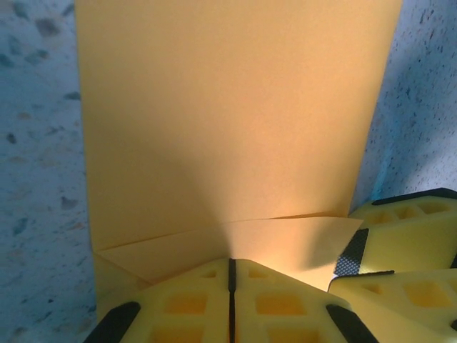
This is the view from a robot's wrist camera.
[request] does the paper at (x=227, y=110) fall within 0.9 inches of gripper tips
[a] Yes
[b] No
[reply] [b]
